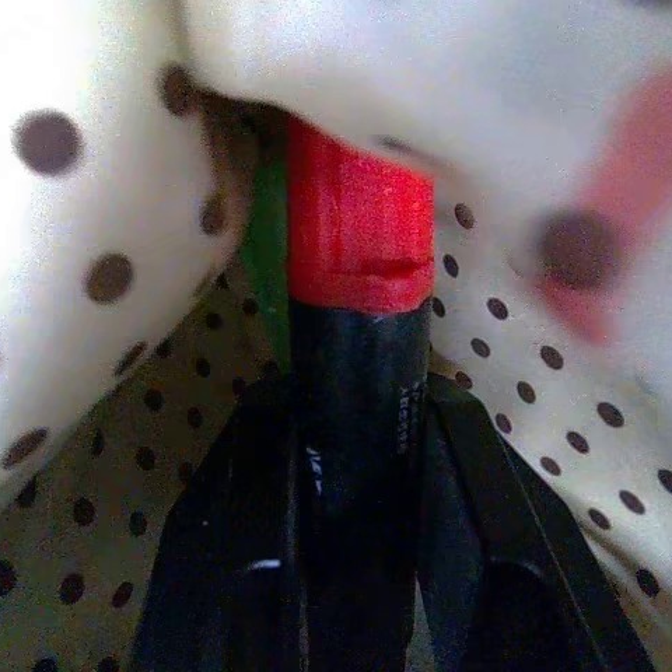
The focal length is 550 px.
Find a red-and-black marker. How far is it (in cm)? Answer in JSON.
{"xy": [360, 213], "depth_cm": 6.6}
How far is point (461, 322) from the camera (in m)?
0.101
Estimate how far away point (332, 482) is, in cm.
7.5
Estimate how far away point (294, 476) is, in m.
0.068
